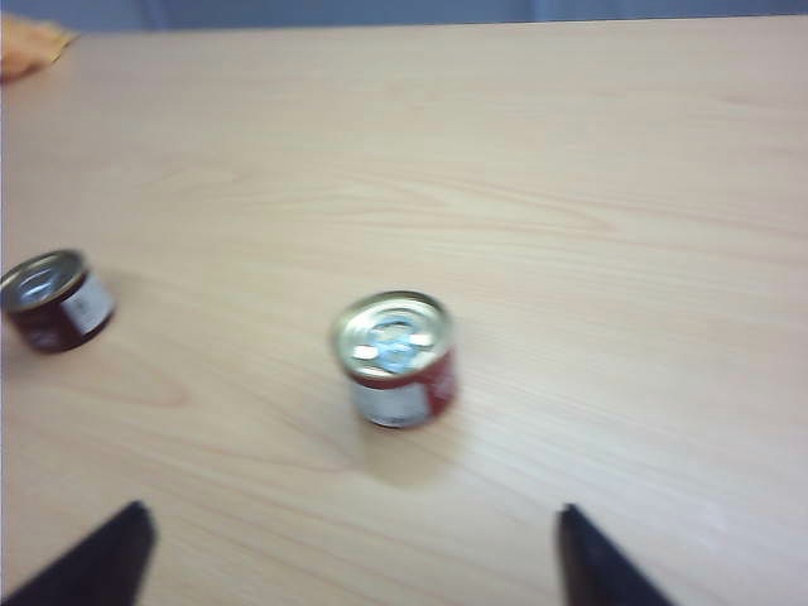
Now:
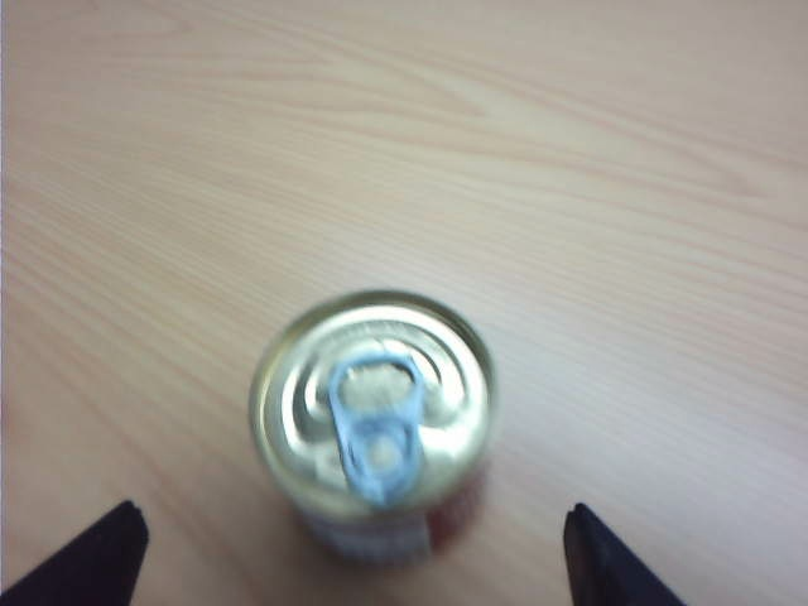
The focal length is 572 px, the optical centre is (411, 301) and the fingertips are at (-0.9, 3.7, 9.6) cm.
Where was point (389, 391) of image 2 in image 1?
[398, 333]
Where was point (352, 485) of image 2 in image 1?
[382, 366]
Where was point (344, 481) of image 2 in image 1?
[378, 365]
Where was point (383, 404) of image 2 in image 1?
[395, 338]
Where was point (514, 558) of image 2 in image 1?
[475, 417]
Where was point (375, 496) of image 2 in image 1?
[393, 369]
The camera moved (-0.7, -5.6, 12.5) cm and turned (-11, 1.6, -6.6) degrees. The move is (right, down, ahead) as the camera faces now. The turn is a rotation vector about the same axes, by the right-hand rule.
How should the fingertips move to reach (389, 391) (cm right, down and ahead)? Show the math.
Match in image 1: (398, 333)
Lens distortion: small
Without the rotation = (398, 333) rotated by (11, -1.6, 6.6) degrees = (385, 220)
Shift in y = 220 - 391 = -171 px
Pixels from centre = 220 - 301 = -81 px
Depth = (focal length × move down - pixels from centre × move ahead) / shift = (572 × (-5.6) - (-81) × 12.5) / (-171) = (-3203.2 - (-1012.5)) / (-171) = -2190.7 / (-171) = 12.8 cm
Right of the camera = (x - centre x) × depth / focal length = (389 - 411) × 12.8 / 572 = -0.5 cm
Down from the camera = (y - centre y) × depth / focal length = (391 - 301) × 12.8 / 572 = 2.0 cm
Offset = (right, down, depth) - fingertips = (-0.5, 2.0, 12.8) - (-0.9, 3.7, 9.6) = (0.4, -1.7, 3.2) cm
Between the fingers? no
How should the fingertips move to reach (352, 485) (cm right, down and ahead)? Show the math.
Match in image 1: (382, 366)
Lens distortion: small
Without the rotation = (382, 366) rotated by (11, -1.6, 6.6) degrees = (365, 251)
Shift in y = 251 - 485 = -234 px
Pixels from centre = 251 - 301 = -50 px
Depth = (focal length × move down - pixels from centre × move ahead) / shift = (572 × (-5.6) - (-50) × 12.5) / (-234) = (-3203.2 - (-625)) / (-234) = -2578.2 / (-234) = 11.0 cm
Right of the camera = (x - centre x) × depth / focal length = (352 - 411) × 11.0 / 572 = -1.1 cm
Down from the camera = (y - centre y) × depth / focal length = (485 - 301) × 11.0 / 572 = 3.5 cm
Offset = (right, down, depth) - fingertips = (-1.1, 3.5, 11.0) - (-0.9, 3.7, 9.6) = (-0.2, -0.2, 1.4) cm
Between the fingers? maybe
